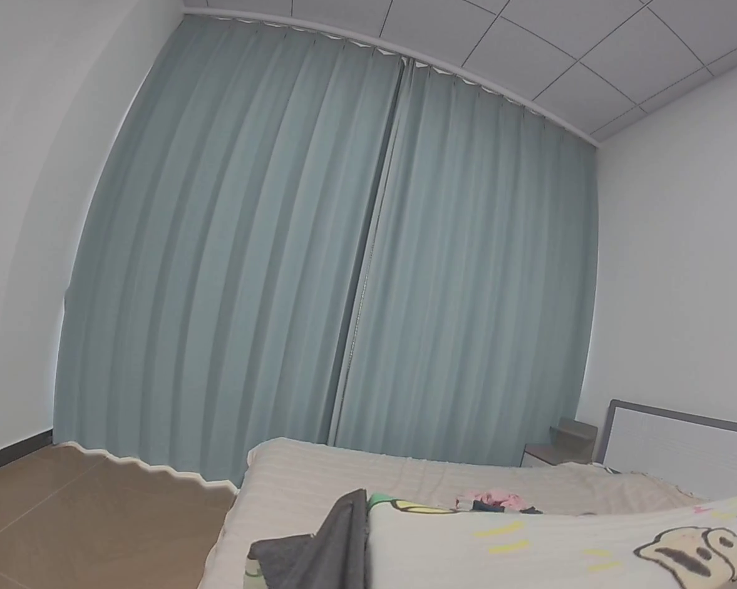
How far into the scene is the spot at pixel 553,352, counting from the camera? 2.01 metres
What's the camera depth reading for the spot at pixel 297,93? 1.84 metres
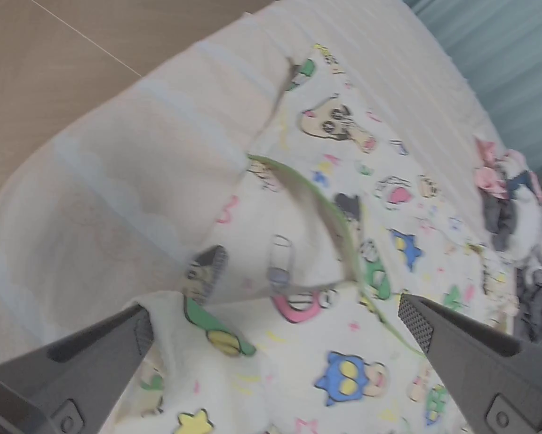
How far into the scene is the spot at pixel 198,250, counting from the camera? 0.14 metres
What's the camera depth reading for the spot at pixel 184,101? 0.17 metres
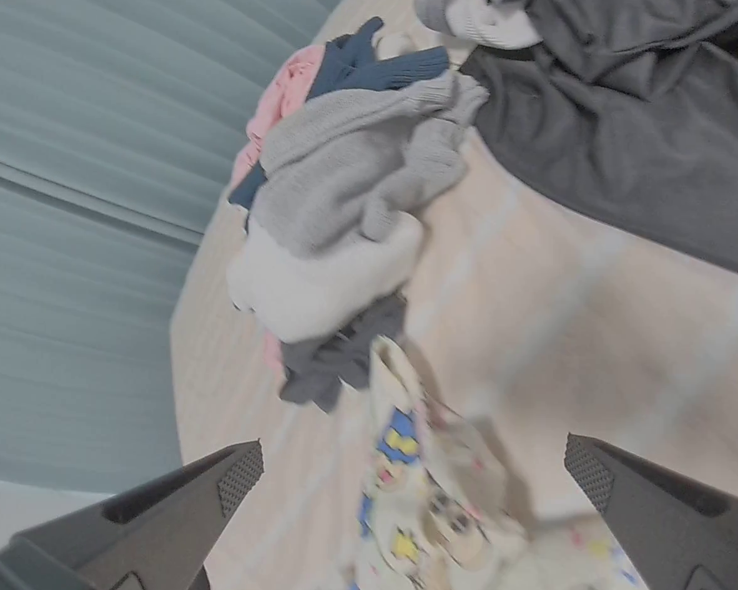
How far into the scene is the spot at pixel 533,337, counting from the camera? 0.17 metres
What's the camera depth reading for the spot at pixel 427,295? 0.24 metres
